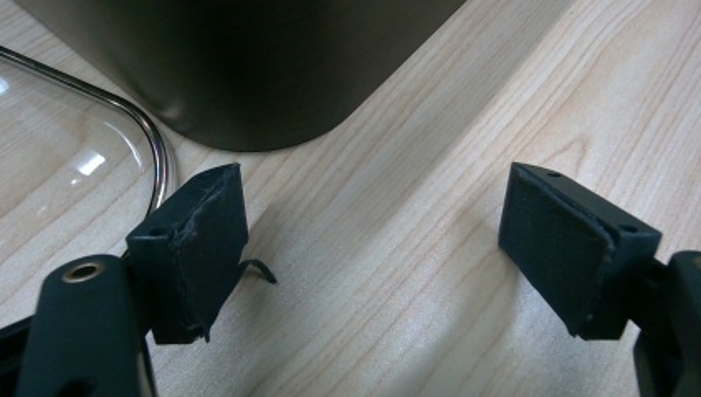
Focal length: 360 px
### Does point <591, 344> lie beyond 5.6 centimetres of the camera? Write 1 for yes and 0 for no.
1

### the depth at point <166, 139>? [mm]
~114 millimetres

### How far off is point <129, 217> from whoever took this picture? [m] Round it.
~0.10 metres

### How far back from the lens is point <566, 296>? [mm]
~69 millimetres

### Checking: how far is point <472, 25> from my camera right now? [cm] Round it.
~14 centimetres

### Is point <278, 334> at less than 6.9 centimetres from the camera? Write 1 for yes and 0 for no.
0

